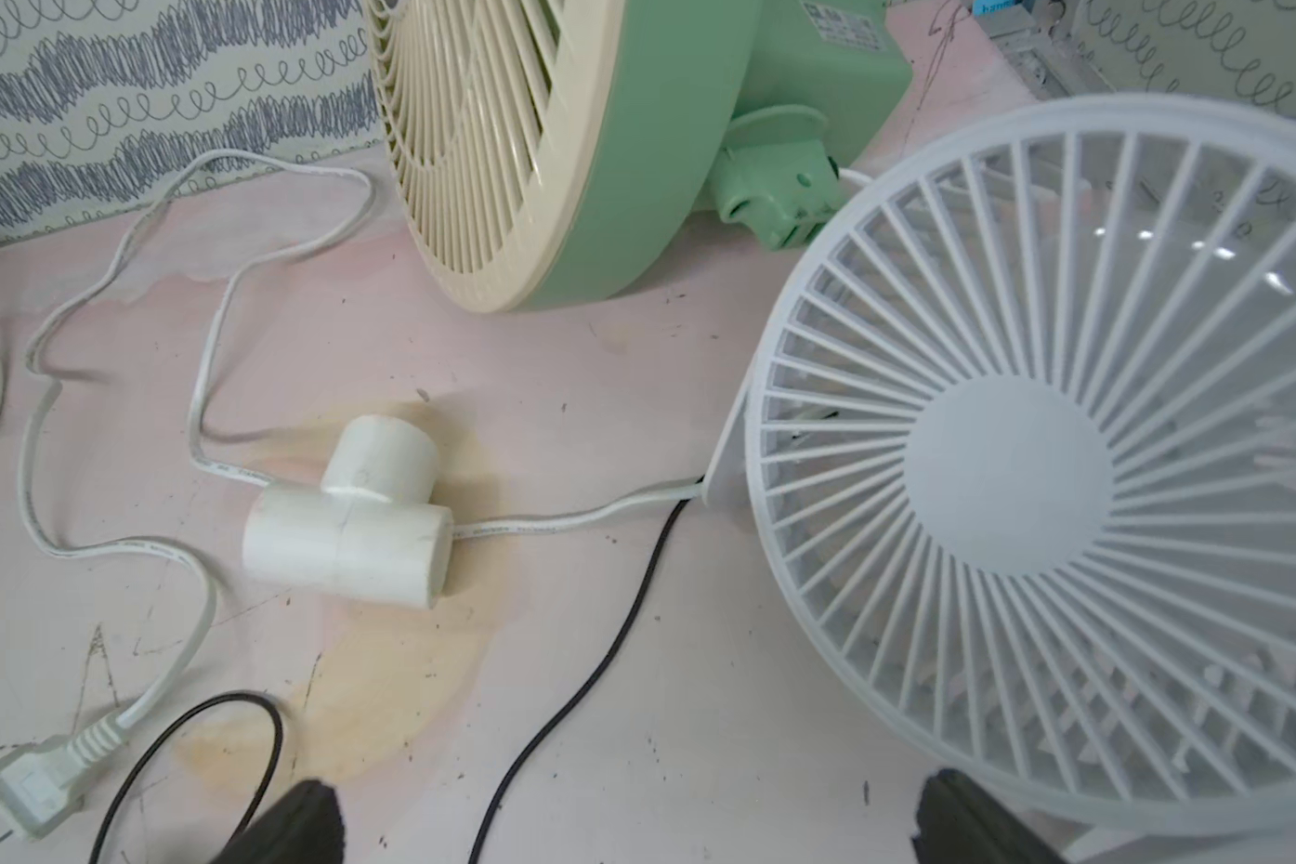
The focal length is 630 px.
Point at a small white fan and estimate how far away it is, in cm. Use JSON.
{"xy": [1135, 455], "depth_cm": 10.5}
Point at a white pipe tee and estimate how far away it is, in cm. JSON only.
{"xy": [358, 525], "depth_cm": 20.1}
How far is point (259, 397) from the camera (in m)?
0.290
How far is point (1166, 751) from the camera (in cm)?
10.7
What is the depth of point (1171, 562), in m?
0.103
